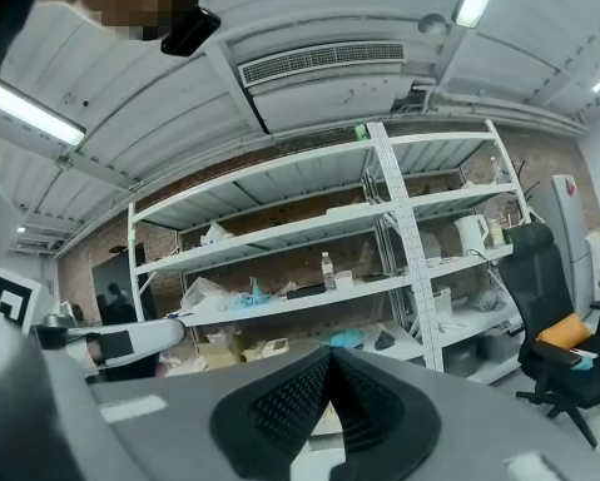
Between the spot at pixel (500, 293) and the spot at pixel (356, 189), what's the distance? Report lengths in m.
1.385 m
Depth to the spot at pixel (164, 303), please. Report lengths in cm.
187.9 cm
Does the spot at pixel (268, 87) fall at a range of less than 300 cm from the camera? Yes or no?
Yes
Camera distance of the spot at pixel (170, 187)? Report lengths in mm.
2066 mm
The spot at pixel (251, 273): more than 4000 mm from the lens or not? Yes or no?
No
